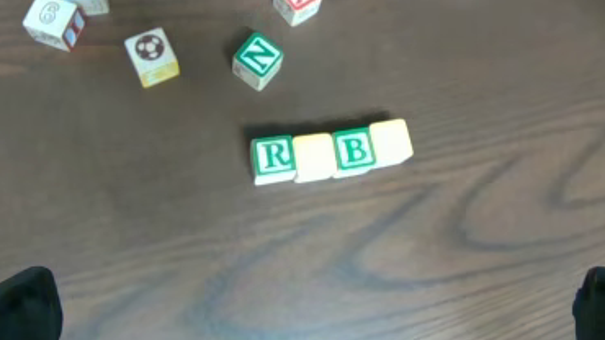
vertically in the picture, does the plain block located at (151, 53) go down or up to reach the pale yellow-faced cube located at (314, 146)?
Down
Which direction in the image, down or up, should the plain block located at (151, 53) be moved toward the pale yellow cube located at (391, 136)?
Down
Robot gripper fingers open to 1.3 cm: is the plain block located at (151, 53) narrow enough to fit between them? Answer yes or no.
No
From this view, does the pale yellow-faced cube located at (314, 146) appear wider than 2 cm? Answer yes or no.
Yes
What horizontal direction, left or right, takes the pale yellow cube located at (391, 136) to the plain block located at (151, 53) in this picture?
Left
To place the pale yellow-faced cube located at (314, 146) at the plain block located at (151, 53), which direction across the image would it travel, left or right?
Left
